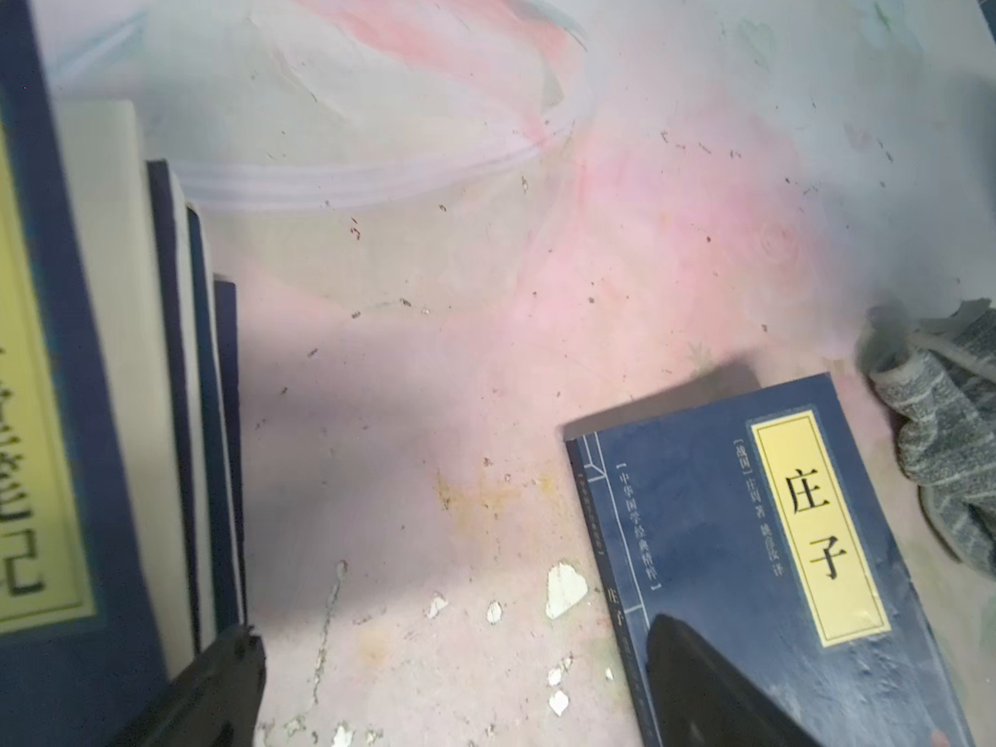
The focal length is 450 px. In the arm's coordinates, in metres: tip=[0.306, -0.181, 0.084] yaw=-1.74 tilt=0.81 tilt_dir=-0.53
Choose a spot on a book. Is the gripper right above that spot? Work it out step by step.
Book: pixel (742, 539)
Where the gripper would land: (385, 579)
Offset right in the picture ≈ 0.146 m
Offset up in the picture ≈ 0.012 m
Picture right, in the arm's axes = (cos(yaw), sin(yaw)) = (cos(-1.74), sin(-1.74)) = (-0.168, -0.986)
Picture up, in the arm's axes = (-sin(yaw), cos(yaw)) = (0.986, -0.168)
Move = offset right × picture right + offset up × picture up = 0.146 × (-0.168, -0.986) + 0.012 × (0.986, -0.168) = (-0.013, -0.146) m
Target = tip + move = (0.306, -0.181) + (-0.013, -0.146) = (0.293, -0.327) m
Length of the move = √((-0.013)² + (-0.146)²) = 0.147 m
Lined up (within 0.02 m)? 0.147 ≥ 0.02, so no
